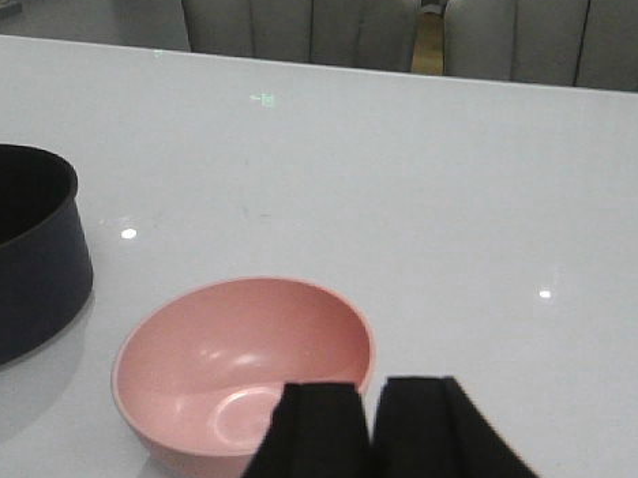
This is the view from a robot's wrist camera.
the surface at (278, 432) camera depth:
9 centimetres.
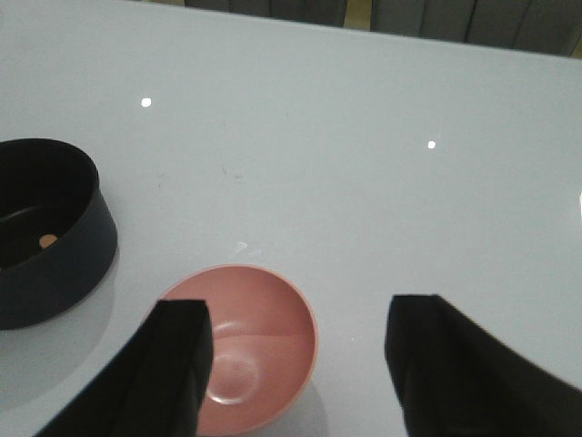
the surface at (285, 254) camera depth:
45 centimetres.
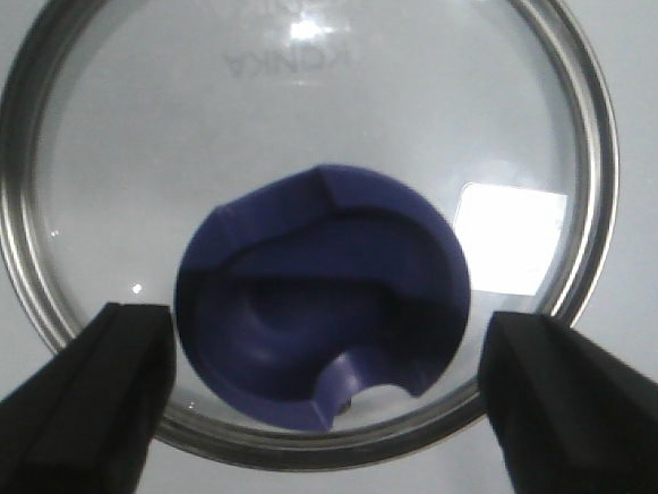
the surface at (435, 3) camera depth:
15 centimetres.
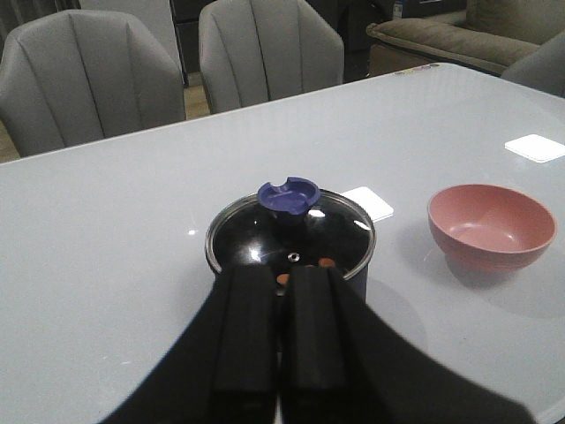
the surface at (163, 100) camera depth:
122 centimetres.
